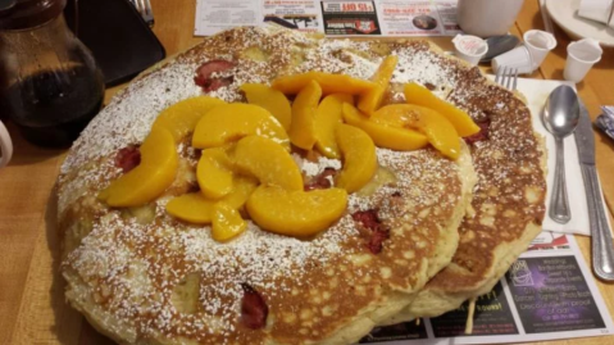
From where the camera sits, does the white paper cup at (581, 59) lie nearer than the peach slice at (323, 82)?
no

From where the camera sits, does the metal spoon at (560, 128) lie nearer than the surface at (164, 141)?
no

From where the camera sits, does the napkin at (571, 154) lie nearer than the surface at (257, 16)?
yes

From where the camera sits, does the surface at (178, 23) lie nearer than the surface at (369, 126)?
no

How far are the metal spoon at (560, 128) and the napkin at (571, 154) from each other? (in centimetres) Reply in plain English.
The direct distance between the metal spoon at (560, 128) and the napkin at (571, 154) works out to 2.5 cm.

